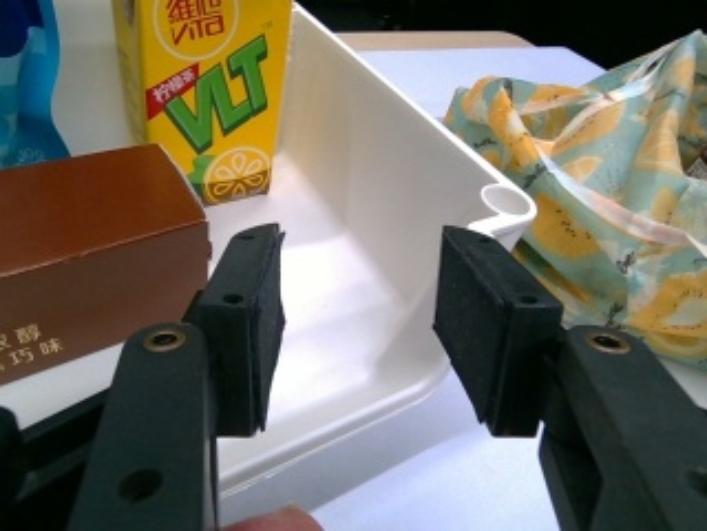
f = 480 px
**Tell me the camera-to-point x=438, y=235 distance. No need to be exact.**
20 cm

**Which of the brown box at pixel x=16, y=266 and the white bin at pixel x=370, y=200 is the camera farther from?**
The white bin

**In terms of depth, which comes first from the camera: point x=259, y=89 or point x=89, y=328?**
Point x=89, y=328

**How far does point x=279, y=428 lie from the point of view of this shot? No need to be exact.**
17 cm

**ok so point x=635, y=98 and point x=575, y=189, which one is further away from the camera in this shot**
Point x=635, y=98

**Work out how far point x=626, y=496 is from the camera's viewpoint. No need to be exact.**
6 cm

